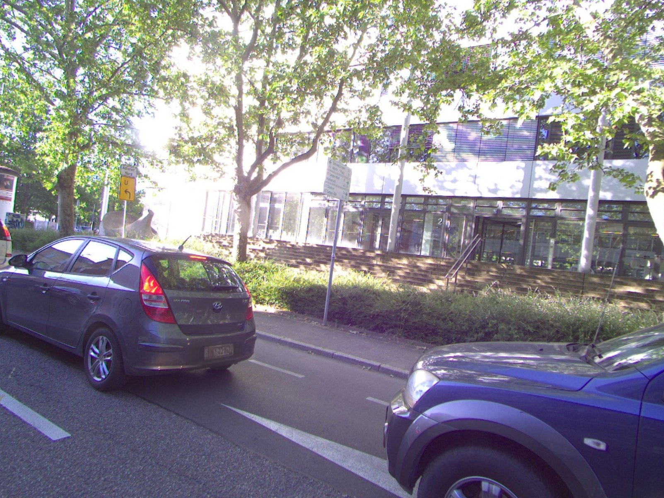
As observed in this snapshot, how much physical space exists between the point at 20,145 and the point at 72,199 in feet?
105

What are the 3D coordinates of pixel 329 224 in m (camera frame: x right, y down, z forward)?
(-0.17, -1.54, 27.36)

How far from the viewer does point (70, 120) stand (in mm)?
15476

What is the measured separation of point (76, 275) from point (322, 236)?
22437mm

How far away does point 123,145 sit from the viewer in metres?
18.4

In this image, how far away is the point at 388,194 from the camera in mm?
22920

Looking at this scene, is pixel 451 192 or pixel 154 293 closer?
pixel 154 293

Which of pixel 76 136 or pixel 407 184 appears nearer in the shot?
pixel 76 136

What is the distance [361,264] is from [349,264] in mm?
566

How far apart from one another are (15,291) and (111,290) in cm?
187

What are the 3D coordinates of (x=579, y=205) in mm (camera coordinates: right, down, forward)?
(13390, -2281, 22451)

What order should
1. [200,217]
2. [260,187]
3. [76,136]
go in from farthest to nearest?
[200,217] → [76,136] → [260,187]

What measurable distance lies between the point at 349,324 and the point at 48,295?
6043 mm

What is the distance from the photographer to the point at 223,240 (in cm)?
2268

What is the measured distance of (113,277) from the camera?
13.5 feet

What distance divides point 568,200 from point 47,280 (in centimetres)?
1992

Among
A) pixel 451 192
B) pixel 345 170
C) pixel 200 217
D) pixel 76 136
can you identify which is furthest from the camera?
pixel 200 217

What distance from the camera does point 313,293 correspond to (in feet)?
32.9

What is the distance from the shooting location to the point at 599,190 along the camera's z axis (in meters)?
14.6

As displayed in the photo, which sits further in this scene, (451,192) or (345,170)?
(451,192)

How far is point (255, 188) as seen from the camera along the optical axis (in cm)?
1190

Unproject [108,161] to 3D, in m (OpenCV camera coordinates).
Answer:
(-10.88, -4.11, 19.94)

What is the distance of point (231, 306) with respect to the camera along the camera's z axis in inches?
178
